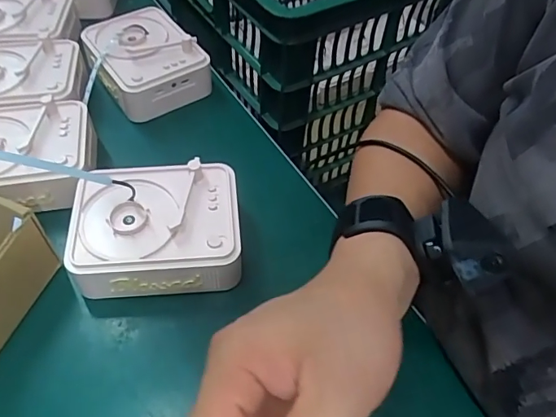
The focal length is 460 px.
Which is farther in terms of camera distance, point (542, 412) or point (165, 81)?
point (165, 81)

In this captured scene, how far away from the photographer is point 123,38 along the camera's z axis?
462mm

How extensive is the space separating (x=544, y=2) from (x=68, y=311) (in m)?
0.354

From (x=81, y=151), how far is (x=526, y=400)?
0.361 m

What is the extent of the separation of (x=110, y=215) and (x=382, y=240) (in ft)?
0.661

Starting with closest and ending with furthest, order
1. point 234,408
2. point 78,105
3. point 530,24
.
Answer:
point 234,408
point 530,24
point 78,105

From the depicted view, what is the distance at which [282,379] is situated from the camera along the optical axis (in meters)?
0.191

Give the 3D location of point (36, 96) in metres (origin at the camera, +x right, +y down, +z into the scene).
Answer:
(-0.223, -0.103, 0.408)

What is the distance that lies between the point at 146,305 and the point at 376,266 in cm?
18.8

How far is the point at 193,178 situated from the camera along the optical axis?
1.156 feet

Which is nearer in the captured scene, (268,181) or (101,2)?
(268,181)

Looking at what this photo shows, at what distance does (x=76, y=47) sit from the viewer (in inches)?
18.28

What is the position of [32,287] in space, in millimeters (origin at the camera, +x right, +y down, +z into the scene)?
(-188, 60, 338)

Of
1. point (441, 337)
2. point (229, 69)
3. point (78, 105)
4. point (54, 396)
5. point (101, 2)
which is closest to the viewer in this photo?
point (54, 396)

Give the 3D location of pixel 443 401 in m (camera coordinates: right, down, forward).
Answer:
(0.113, 0.133, 0.327)

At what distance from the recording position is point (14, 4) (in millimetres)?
494

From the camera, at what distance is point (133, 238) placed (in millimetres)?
331

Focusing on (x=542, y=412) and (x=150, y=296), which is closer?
(x=542, y=412)

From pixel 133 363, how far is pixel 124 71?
278 mm

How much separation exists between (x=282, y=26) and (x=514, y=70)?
0.825 ft

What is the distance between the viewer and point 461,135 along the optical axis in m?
0.332

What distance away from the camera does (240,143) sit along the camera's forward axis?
18.34 inches

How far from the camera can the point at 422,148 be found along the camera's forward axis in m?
0.342
